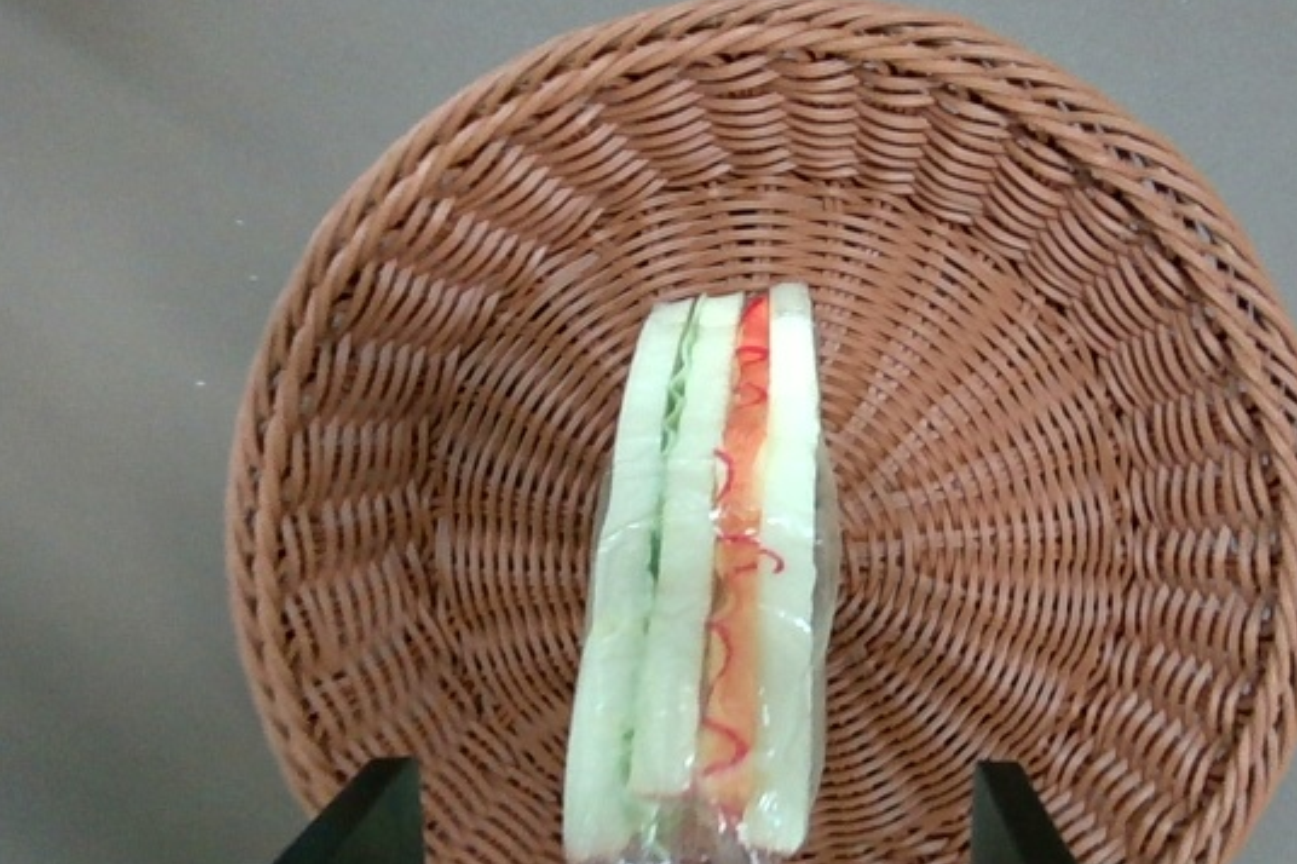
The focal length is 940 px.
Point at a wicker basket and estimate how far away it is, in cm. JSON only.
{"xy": [1080, 393], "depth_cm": 27.8}
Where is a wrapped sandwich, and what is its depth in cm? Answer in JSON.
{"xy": [702, 632], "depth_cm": 19.5}
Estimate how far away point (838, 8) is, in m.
0.225
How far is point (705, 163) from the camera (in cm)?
26.6
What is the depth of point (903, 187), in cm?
27.1
